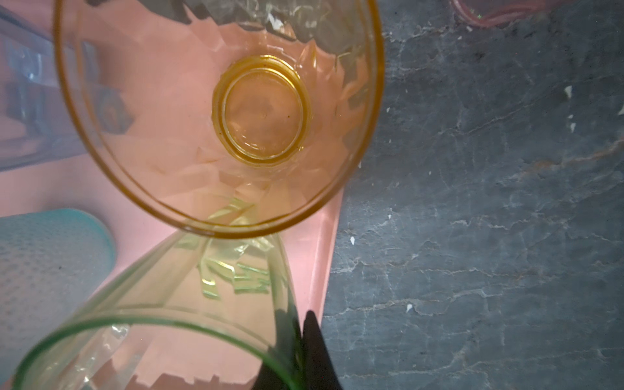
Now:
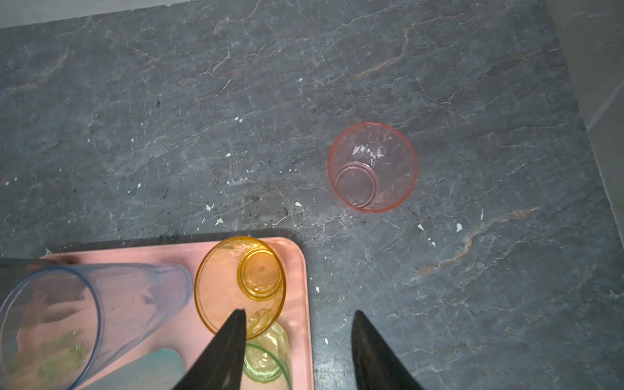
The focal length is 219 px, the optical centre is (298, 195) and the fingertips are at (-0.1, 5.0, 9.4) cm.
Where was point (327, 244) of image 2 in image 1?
[399, 84]
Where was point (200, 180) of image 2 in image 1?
out of view
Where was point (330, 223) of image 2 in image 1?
[417, 41]
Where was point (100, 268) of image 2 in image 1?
out of view
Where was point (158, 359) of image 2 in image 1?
[55, 223]
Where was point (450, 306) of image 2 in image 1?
[544, 224]
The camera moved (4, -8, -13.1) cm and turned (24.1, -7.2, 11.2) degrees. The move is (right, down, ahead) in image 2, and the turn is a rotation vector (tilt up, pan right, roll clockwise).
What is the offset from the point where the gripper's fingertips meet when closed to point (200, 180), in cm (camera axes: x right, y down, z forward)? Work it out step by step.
Same point in image 1: out of view, so can't triangulate
Depth by eye ~ 31.4 cm
Right of the camera ~ -14.1 cm
Down from the camera ~ -2.0 cm
Offset = (right, down, depth) - fingertips = (-14.1, -2.0, 31.4) - (-0.1, 5.0, 9.4) = (-14.0, -7.0, 22.0) cm
Between the fingers? no
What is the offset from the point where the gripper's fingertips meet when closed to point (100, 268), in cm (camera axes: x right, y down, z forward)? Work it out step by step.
Same point in image 1: out of view, so can't triangulate
Depth by eye ~ 17.6 cm
Right of the camera ~ -15.9 cm
Down from the camera ~ 5.5 cm
Offset = (right, down, depth) - fingertips = (-15.9, 5.5, 17.6) - (-0.1, 5.0, 9.4) = (-15.8, 0.5, 8.2) cm
Between the fingers? no
